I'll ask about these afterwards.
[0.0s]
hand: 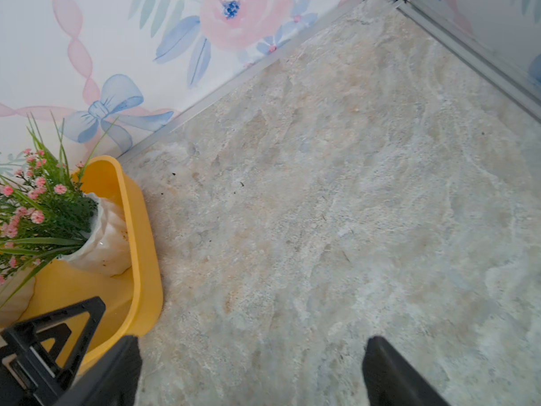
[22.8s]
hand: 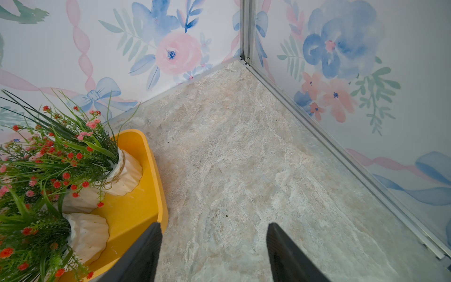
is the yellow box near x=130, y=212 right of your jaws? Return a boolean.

False

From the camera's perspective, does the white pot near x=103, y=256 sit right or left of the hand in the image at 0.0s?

Left

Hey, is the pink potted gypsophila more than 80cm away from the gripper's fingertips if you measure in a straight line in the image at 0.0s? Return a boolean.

False

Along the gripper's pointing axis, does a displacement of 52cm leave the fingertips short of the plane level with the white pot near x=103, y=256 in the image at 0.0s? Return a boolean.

False

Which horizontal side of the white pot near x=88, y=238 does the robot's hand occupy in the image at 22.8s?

Right

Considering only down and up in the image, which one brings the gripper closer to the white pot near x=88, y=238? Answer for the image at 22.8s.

Down

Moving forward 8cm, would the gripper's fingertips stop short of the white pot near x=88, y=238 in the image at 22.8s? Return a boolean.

True

